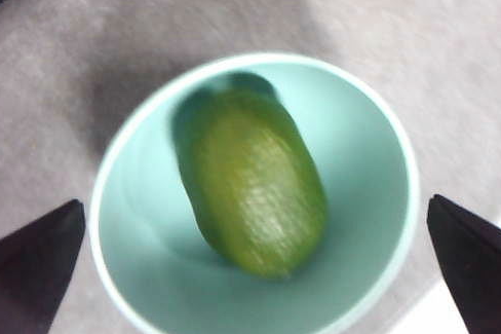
Question: Which way, up or down in the wrist camera picture, should the jaws move so they point straight at the bowl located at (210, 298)?
(1) down (2) up
Answer: 1

Question: Distance the end effector must still advance to draw even with the bowl? Round it.
Answer: 2 in

Question: For the next grasp on the bowl, shift left or shift right?
(1) left (2) right
Answer: 1

